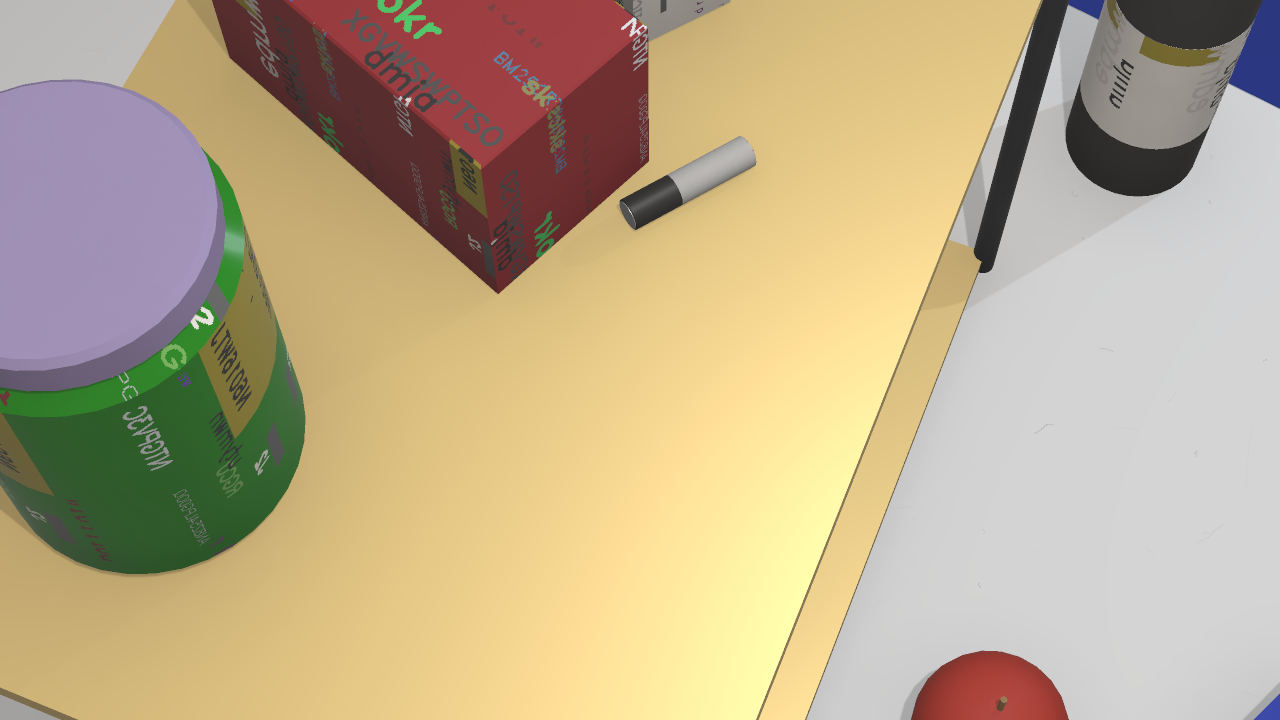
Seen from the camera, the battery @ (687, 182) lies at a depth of 66.6 centimetres.
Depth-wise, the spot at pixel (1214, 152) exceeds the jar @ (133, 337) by 47.8 centimetres.
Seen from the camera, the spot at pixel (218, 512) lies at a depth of 59.6 centimetres.
